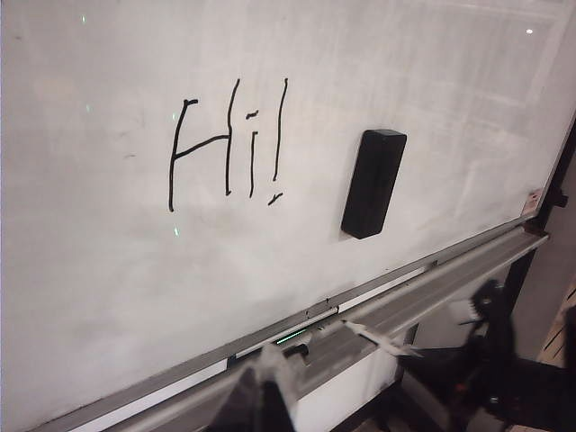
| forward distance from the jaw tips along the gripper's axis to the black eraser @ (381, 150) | 35 centimeters. |
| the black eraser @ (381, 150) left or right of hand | Right. |
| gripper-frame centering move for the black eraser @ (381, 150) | 10 centimeters right, then 7 centimeters down. |
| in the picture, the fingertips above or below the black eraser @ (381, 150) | Below. |
